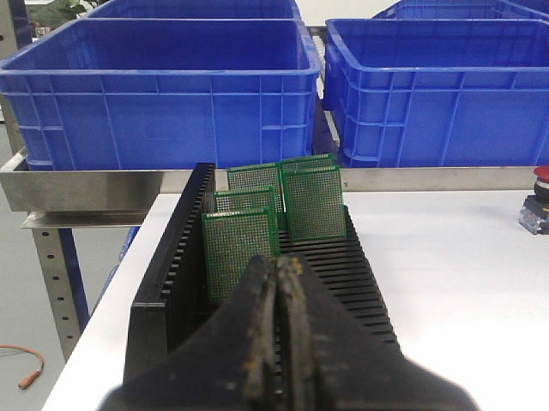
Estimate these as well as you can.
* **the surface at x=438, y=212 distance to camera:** 22.3 inches
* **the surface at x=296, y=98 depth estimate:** 22.1 inches
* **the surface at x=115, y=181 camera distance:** 24.2 inches
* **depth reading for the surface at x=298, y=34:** 29.5 inches
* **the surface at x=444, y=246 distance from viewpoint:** 19.2 inches
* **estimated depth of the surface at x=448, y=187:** 24.9 inches
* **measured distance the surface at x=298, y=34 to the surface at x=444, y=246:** 17.9 inches
